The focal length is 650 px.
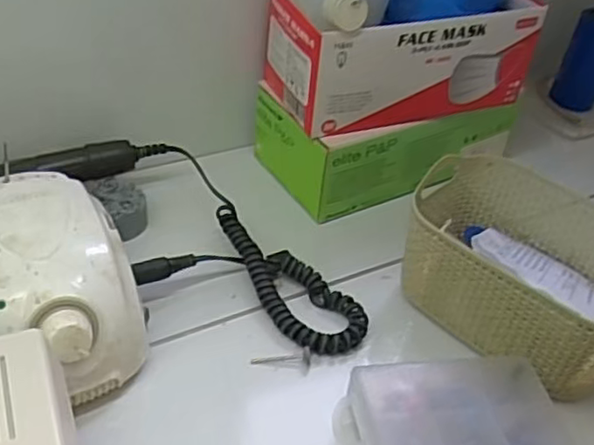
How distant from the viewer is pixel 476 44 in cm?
50.1

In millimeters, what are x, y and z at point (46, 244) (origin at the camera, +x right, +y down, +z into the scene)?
(-147, 13, 381)

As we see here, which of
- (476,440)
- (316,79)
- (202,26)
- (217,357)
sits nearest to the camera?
(476,440)

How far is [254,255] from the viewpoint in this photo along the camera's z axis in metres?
0.48

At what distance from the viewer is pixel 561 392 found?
0.42 m

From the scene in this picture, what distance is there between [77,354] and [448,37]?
339 mm

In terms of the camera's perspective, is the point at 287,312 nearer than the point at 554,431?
No

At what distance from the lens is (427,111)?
528 mm

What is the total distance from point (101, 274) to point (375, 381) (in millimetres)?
174

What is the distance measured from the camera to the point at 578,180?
938mm

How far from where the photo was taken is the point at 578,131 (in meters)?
0.68

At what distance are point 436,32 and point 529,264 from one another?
0.18 m

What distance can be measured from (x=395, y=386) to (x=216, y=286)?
0.522 feet

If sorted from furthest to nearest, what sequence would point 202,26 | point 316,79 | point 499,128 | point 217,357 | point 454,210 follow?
point 202,26 > point 499,128 > point 454,210 > point 316,79 > point 217,357

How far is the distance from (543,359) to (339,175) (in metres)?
0.20

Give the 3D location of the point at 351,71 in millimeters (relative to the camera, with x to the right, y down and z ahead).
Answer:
(39, -109, 473)

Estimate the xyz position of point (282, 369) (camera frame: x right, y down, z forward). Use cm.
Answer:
(-1.0, 9.7, 42.8)

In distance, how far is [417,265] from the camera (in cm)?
45.6

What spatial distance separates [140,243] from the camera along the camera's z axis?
51.3cm

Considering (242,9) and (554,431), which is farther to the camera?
(242,9)

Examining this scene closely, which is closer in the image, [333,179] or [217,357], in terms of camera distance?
[217,357]

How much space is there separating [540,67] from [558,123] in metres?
0.10

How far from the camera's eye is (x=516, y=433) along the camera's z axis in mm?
380
